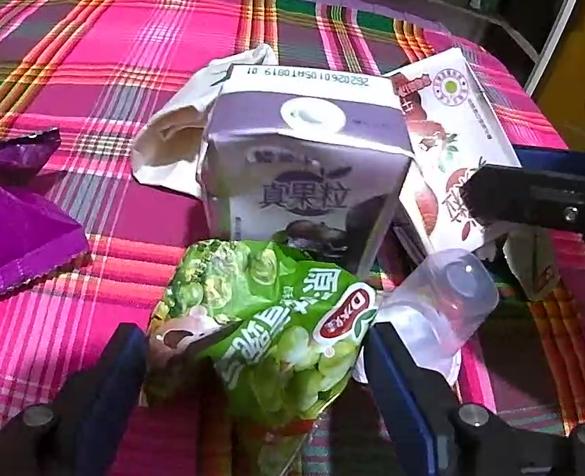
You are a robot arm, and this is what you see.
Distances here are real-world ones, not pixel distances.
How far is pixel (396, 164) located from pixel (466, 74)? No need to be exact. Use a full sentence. Pixel (396, 164) and pixel (466, 74) sit about 0.07 m from each other.
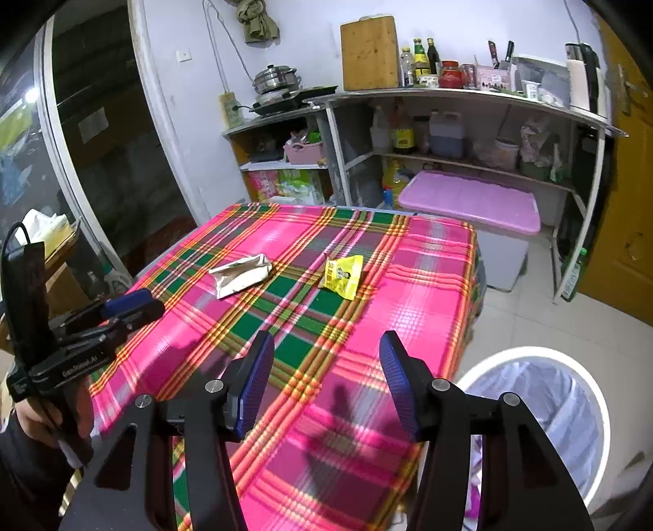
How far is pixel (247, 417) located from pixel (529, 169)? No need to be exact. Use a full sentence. Pixel (247, 417) and pixel (529, 169) sit about 1.17 m from each other.
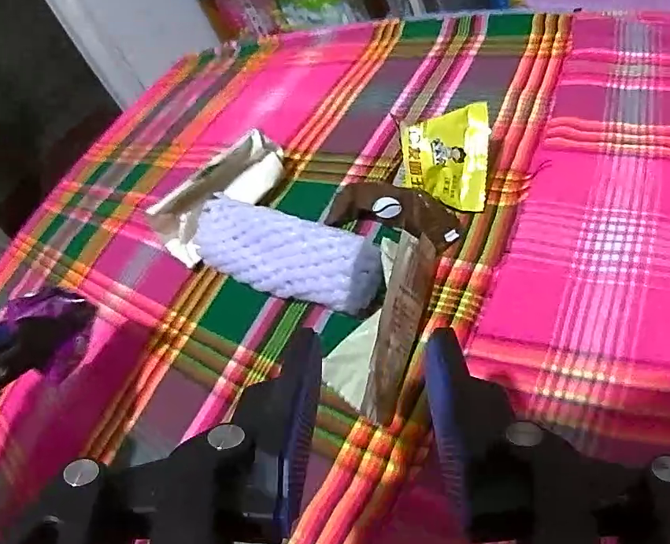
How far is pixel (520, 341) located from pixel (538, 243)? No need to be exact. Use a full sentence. Pixel (520, 341) and pixel (538, 243) sit about 0.05 m from each other.
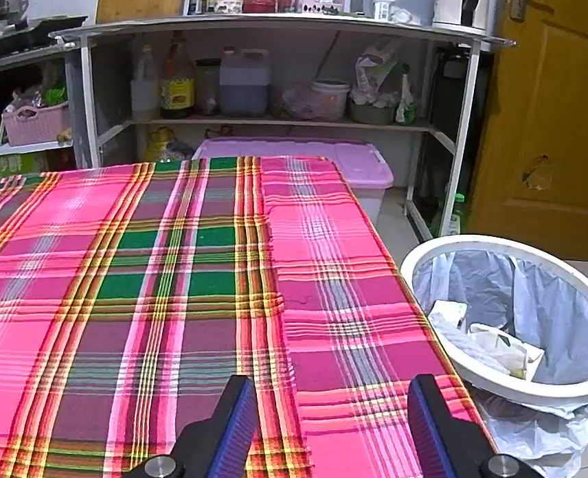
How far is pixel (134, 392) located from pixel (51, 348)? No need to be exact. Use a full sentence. Pixel (134, 392) and pixel (51, 348) sit about 0.08 m from each other.
